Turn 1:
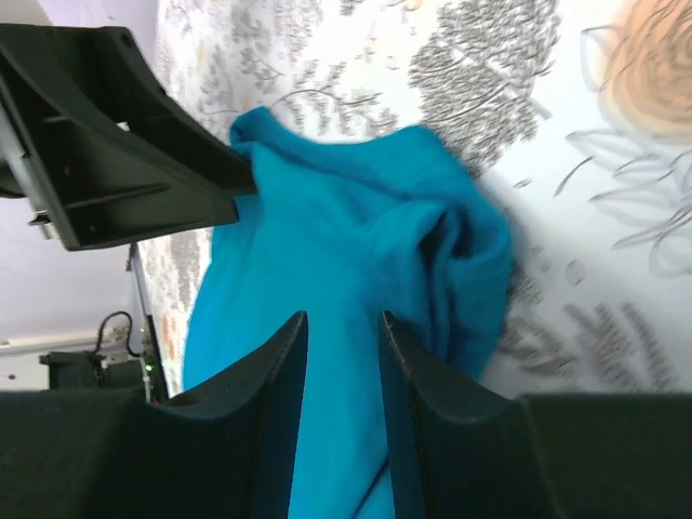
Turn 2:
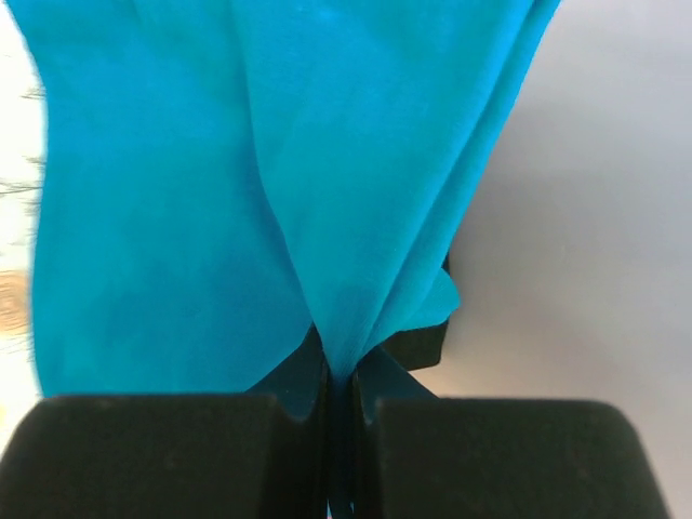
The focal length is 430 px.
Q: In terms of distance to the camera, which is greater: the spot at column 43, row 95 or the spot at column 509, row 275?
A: the spot at column 509, row 275
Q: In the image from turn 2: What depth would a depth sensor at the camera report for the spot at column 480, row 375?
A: about 12.9 inches
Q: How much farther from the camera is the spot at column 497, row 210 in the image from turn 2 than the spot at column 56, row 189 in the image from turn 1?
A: 4.3 inches
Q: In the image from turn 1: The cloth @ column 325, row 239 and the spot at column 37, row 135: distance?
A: about 5.4 inches
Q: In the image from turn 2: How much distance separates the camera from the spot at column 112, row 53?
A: about 8.2 inches
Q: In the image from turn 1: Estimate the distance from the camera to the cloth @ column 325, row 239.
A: about 7.1 inches
